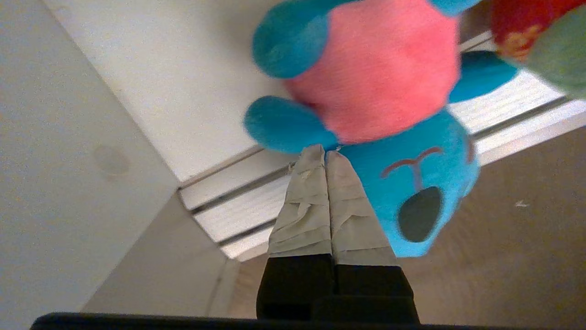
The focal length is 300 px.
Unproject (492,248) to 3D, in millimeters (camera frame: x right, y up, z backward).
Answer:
(286, -114, -419)

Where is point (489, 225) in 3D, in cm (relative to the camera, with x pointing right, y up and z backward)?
(27.2, -7.8, -40.5)

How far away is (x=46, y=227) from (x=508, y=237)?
50.6 cm

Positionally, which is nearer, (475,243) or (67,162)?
(67,162)

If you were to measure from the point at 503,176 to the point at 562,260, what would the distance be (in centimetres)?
17.7

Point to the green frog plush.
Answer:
(556, 59)

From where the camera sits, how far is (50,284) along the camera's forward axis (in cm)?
14.3

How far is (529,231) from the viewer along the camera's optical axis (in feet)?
1.336

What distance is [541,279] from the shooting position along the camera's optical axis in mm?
437

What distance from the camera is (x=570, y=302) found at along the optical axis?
45.3 centimetres

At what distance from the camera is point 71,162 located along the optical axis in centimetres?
17.1

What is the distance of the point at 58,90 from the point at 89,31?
0.160 feet

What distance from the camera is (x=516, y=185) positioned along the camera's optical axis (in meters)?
0.383

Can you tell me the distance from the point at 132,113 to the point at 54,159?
77 millimetres

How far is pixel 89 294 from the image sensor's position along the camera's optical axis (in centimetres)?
16.0

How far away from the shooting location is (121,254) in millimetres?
189

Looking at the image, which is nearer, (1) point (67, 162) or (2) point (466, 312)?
(1) point (67, 162)
